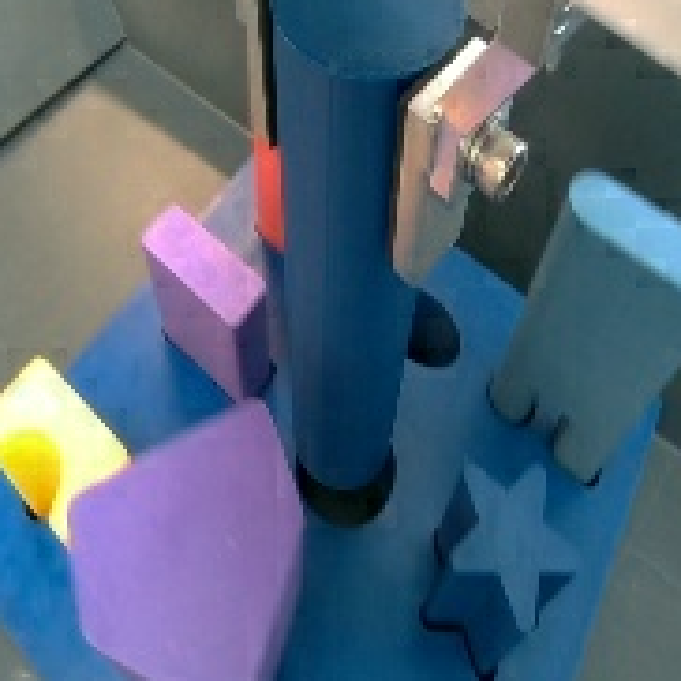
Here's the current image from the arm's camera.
Question: I'd like to know the distance between the spot at 679,518 and the spot at 117,140.
A: 63 cm B: 38 cm
Answer: B

Question: Is it the spot at 282,439 or the spot at 117,140 that's farther from the camera?
A: the spot at 282,439 B: the spot at 117,140
Answer: B

Question: I want to know how far the spot at 574,99 is from the spot at 84,376.
A: 48 cm B: 25 cm
Answer: B

Question: I want to know how far the spot at 282,439 is from the spot at 671,43.
A: 21 cm B: 13 cm C: 5 cm D: 8 cm
Answer: A

Question: At what distance from the camera does the spot at 679,518 appear?
A: 19 cm B: 51 cm C: 31 cm
Answer: C

Question: Please report the distance between the lens and the spot at 671,43.
A: 7 cm B: 12 cm
Answer: A

